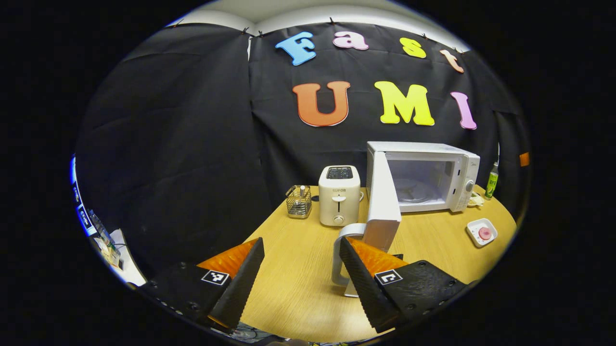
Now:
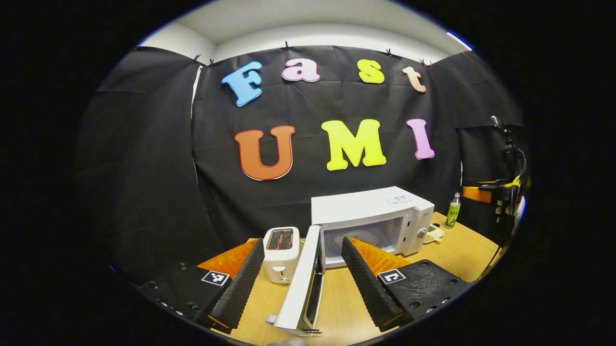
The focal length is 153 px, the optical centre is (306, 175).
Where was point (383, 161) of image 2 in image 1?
[431, 123]
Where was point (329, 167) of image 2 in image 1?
[382, 120]
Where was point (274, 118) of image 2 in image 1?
[330, 75]
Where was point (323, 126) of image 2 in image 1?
[376, 84]
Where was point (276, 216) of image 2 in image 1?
[329, 161]
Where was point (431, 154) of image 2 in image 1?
[473, 125]
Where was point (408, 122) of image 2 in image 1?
[452, 93]
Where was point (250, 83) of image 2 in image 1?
[304, 48]
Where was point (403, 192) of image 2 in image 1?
[451, 147]
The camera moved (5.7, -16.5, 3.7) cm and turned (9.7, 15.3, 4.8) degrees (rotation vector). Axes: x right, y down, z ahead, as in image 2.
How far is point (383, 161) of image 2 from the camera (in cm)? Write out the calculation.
In image 1: (431, 123)
Lens distortion: too large to triangulate
Depth ≈ 75.2 cm
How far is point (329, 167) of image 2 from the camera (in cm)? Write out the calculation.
In image 1: (382, 120)
Lens distortion: too large to triangulate
Depth ≈ 74.3 cm
